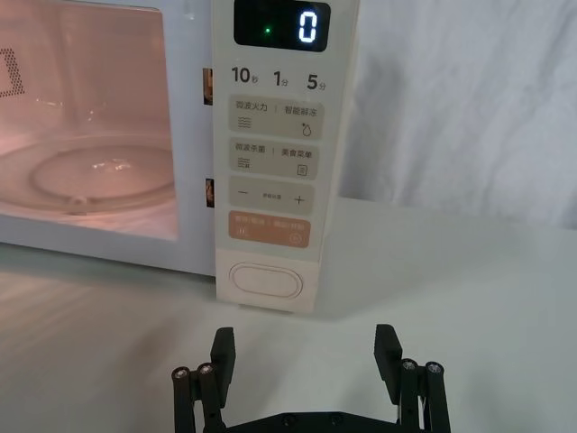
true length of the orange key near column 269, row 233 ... 58 mm
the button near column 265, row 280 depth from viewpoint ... 278 mm
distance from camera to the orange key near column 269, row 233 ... 256 mm
